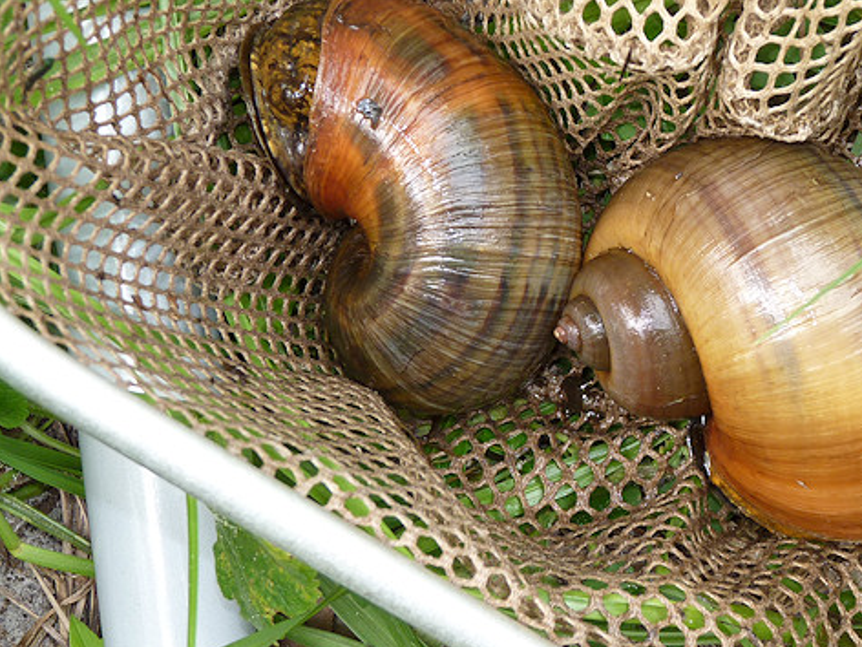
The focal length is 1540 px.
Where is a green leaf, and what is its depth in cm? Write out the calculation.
Position in the image: (262, 576)
Edge pixels: (216, 541), (309, 611)
Size in the image = √((309 - 216)² + (611 - 541)²) = 116 px
Actual size ≈ 2.0 cm
Depth = focal length × actual size / size in the image = 1540 × 2.0 / 116 = 26.6 cm
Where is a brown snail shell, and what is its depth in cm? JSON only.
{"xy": [819, 377], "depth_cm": 24.9}
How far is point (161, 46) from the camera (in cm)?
26.5
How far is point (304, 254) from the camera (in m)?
0.29
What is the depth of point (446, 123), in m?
0.27
